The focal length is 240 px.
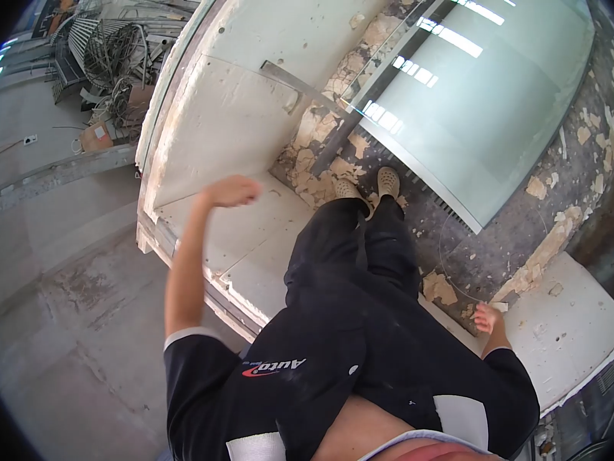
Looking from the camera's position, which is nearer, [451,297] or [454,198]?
[454,198]

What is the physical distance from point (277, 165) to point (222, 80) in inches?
34.45

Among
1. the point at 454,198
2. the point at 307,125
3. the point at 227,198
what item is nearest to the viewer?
the point at 227,198

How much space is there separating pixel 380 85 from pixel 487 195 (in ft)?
4.04

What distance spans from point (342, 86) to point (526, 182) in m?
1.28

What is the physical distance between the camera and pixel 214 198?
401 millimetres

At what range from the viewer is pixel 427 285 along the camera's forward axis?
1.38 m

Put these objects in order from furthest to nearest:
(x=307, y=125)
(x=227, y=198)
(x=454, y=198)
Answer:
(x=307, y=125) → (x=454, y=198) → (x=227, y=198)

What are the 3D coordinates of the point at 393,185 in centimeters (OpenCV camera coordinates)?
(48.0, -25.0, 123.0)

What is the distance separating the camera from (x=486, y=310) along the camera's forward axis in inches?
22.56

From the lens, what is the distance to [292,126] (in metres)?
1.30

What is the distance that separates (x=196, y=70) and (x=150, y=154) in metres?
0.33

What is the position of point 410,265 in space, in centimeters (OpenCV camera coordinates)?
(21.0, 7.2, 44.5)

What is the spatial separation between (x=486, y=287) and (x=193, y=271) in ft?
5.68

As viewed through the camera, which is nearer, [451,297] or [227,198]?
[227,198]

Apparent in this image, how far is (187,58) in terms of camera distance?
48.3 cm

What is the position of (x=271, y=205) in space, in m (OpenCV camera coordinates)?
(-0.184, -0.131, 1.216)

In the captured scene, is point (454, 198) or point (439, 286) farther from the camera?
point (439, 286)

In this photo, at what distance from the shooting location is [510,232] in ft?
3.59

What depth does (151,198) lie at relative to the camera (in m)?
0.71

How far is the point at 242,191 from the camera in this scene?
46.4 cm

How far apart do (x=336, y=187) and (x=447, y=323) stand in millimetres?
1179

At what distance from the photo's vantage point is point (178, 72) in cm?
50.9
